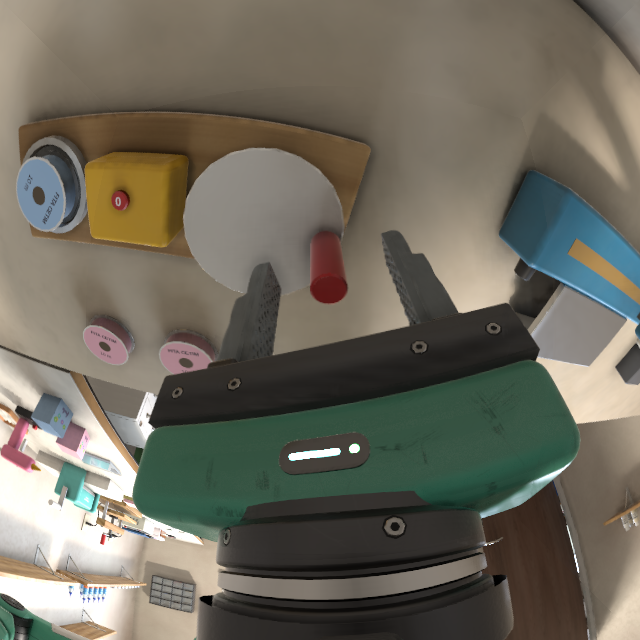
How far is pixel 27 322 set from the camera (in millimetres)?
298

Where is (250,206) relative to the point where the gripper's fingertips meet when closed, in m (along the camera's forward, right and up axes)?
(-0.002, -0.045, 0.033)

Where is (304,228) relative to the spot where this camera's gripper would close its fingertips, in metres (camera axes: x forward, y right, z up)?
(0.009, -0.014, 0.022)

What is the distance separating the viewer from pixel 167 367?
324 mm

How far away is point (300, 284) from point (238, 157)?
0.297 ft

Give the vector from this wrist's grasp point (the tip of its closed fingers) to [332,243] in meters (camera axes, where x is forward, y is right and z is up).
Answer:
(-0.003, 0.002, 0.010)

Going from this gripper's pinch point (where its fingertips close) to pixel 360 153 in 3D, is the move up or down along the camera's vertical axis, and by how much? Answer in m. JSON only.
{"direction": "up", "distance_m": 0.083}

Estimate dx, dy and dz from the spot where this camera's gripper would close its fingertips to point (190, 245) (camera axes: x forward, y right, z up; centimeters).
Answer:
(1.2, -8.7, 1.5)

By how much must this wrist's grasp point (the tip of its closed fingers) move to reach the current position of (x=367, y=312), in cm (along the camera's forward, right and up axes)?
(14.0, 4.4, -2.4)

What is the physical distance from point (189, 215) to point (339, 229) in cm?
9.1

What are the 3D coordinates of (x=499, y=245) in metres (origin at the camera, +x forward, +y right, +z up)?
(0.248, 0.175, 0.073)

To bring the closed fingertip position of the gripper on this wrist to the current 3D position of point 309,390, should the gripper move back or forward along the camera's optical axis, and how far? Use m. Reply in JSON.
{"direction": "back", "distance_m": 0.091}

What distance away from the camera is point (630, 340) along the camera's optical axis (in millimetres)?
357

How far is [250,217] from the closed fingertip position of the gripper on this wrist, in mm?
53

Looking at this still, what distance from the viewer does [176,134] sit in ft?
0.542

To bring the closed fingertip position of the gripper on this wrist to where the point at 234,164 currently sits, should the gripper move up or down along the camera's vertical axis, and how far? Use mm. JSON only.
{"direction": "up", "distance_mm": 53}

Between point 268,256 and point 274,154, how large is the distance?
6.4cm

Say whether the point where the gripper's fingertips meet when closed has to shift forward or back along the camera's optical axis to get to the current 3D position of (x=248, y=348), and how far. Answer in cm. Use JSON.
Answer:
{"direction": "back", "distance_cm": 5.2}

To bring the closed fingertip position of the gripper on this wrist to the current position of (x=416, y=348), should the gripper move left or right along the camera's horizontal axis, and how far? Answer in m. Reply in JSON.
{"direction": "right", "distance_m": 0.019}

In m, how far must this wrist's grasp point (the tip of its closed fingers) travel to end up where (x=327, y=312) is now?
0.141
